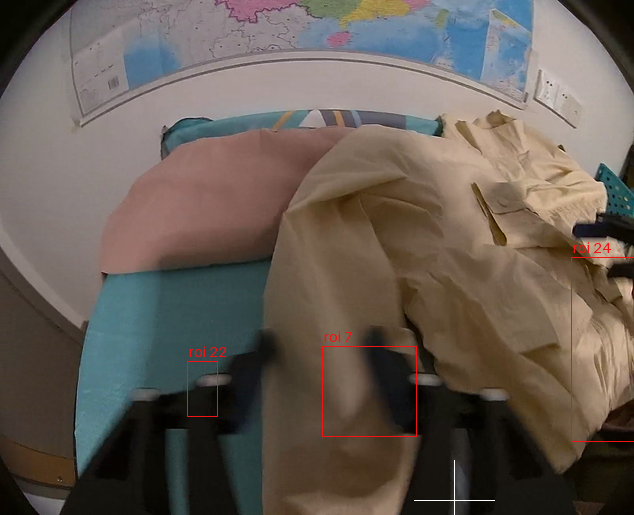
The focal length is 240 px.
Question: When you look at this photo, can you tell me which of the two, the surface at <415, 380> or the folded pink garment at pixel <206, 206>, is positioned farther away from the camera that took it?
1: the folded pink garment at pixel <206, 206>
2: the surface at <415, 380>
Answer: 1

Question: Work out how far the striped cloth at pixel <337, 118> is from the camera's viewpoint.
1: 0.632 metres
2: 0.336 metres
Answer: 2

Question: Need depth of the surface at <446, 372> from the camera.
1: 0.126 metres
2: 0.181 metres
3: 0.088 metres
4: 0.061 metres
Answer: 1

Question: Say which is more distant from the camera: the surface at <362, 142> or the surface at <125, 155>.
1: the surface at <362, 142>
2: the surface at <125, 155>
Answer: 2

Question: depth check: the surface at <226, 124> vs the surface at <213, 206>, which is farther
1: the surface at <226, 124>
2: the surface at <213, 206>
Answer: 1

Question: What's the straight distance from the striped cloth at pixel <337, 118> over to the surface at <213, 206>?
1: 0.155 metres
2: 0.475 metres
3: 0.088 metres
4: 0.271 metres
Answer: 4

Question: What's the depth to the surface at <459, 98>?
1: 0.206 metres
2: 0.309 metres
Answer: 2

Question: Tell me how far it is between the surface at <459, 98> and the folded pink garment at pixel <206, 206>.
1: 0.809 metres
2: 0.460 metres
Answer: 2

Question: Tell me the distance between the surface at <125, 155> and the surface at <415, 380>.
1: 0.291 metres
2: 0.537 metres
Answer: 2

